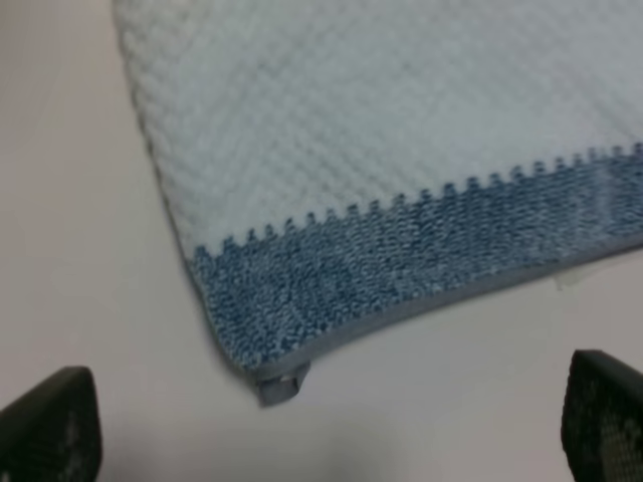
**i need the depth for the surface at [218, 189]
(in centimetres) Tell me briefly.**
I'd estimate 20.7 centimetres.

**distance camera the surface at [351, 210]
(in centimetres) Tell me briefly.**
I'd say 21.8 centimetres.

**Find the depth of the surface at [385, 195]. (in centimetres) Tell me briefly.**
The depth is 21.9 centimetres.

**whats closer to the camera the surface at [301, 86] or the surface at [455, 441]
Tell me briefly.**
The surface at [301, 86] is closest.

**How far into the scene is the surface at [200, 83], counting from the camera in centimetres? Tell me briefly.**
19.7 centimetres.

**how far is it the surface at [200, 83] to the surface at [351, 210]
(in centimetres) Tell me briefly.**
Roughly 6.7 centimetres in a straight line.

